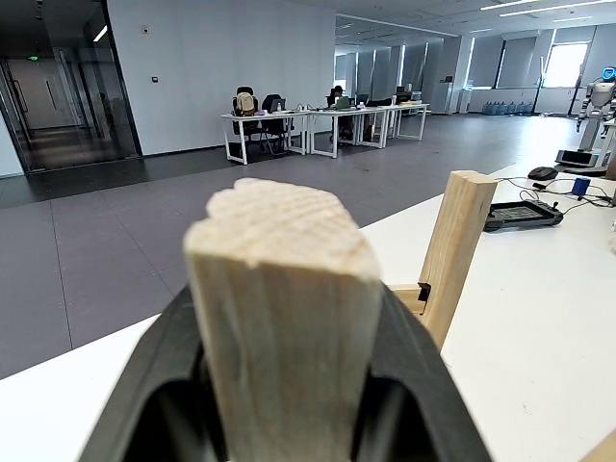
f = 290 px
### depth from camera for point (x=591, y=379)
Measure in centimeters. No need to be exact.
33

### What's the length of the vector from point (x=549, y=440) to point (x=607, y=401), in centimeters? No need to be exact.
10

### Give me the range from the camera to point (x=588, y=201). Measure in centimeters. No need to be exact.
90

### From where this photo was taken, how far away is point (x=561, y=195), in centimeters? No need to be exact.
96

